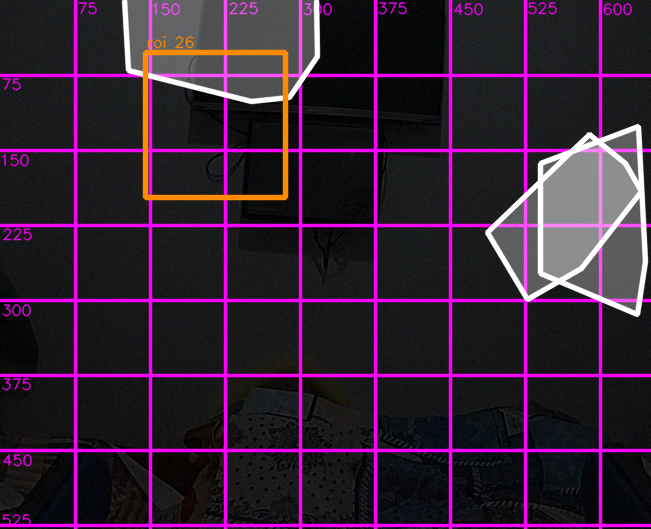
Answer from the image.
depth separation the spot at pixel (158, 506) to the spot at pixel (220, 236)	0.64 metres
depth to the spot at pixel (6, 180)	1.70 metres
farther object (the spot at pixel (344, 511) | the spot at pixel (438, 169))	the spot at pixel (438, 169)
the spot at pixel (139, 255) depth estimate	1.72 metres
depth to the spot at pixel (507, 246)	1.72 metres
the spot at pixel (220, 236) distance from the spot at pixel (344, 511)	1.09 metres
